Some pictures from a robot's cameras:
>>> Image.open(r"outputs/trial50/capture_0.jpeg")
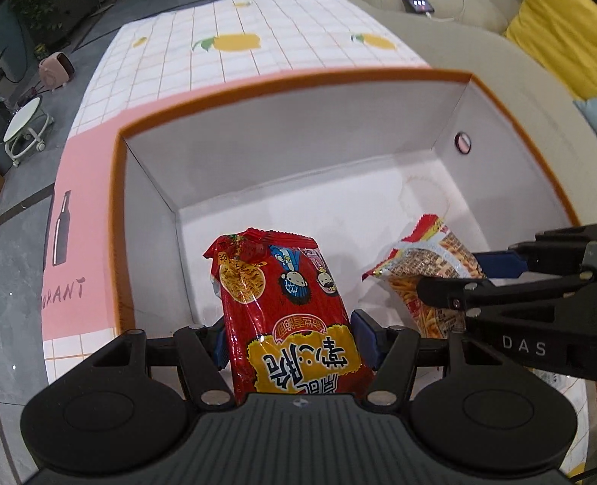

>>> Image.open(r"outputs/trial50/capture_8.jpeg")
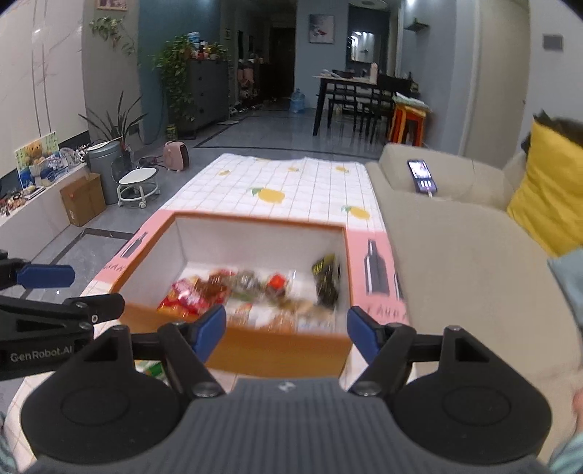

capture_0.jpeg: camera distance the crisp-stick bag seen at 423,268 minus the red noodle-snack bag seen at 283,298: 1.4in
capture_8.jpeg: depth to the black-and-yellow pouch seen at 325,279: 16.4in
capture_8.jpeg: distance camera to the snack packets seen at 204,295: 15.9in
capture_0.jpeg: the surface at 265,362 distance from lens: 4.4in
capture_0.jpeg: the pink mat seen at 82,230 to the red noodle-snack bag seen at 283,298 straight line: 10.2in
